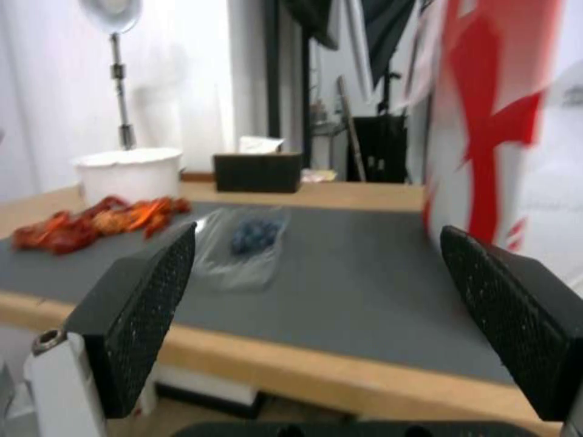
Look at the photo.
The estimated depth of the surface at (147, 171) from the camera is 60.1cm.
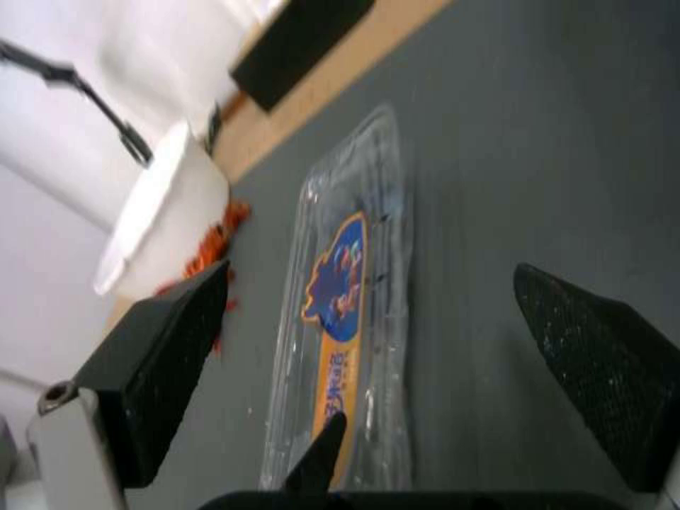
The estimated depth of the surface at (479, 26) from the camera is 29.4cm.
